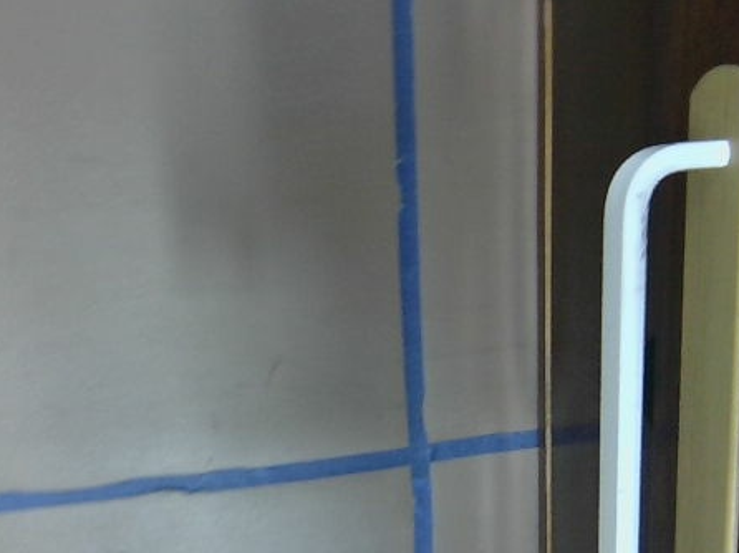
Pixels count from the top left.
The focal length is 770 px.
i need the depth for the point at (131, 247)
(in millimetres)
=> Approximately 348 millimetres.
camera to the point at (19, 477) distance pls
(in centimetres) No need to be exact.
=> Approximately 35 centimetres.
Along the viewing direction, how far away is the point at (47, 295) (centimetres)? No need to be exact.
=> Approximately 34 centimetres.
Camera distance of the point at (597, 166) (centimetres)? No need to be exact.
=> Approximately 33 centimetres.
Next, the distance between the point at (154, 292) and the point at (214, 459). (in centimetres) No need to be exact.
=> Approximately 9 centimetres.
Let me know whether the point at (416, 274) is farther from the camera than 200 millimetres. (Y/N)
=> Y.
